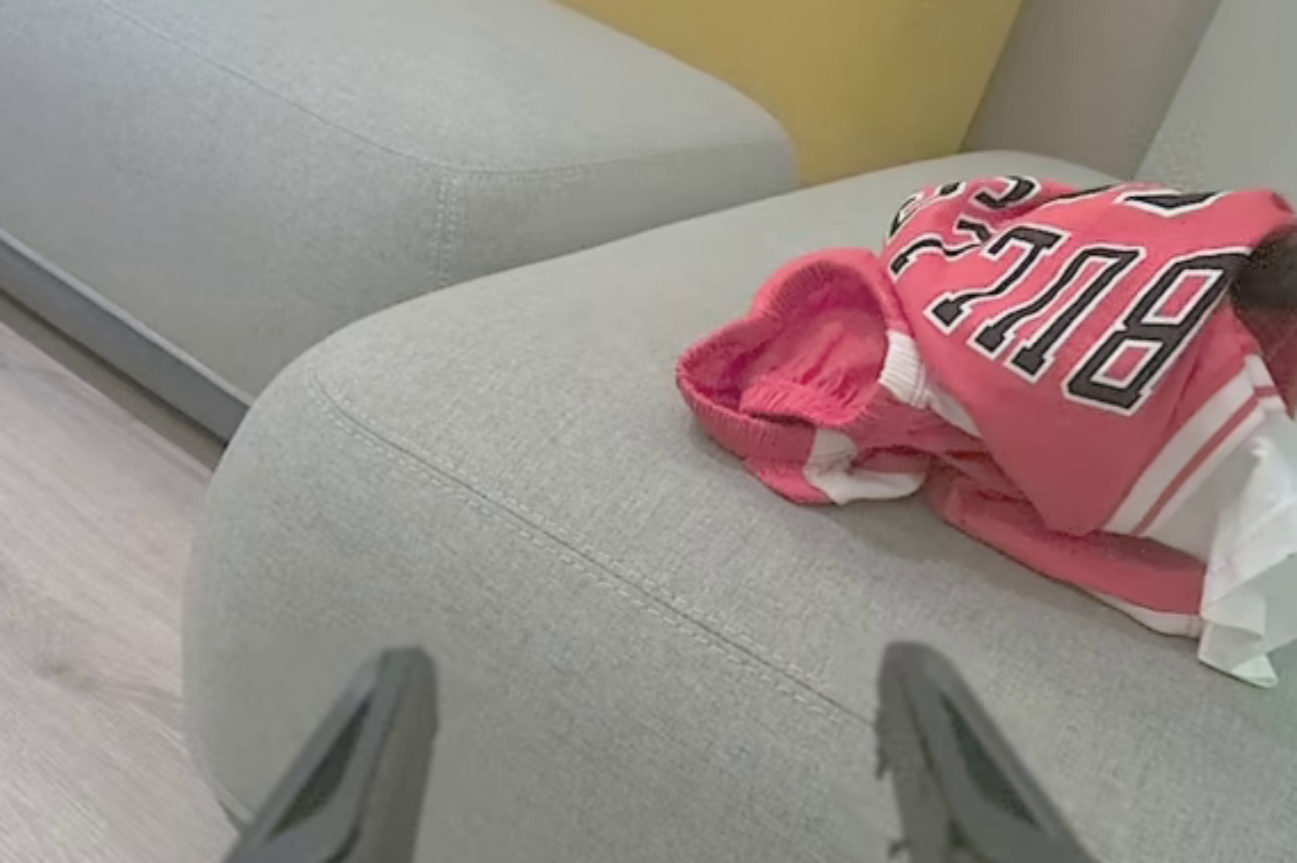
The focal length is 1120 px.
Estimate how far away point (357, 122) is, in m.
0.742
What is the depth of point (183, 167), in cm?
79.1
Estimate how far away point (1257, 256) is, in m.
0.370
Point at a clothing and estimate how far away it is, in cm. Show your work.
Pixel: (1021, 366)
Endpoints: (991, 544), (1134, 185)
Span in pixels = √((1134 − 991)² + (544 − 185)²) = 386 px
Actual span ≈ 13.6 cm
Distance = focal length × actual span ÷ span in pixels = 1120 × 13.6 ÷ 386 = 39.5 cm
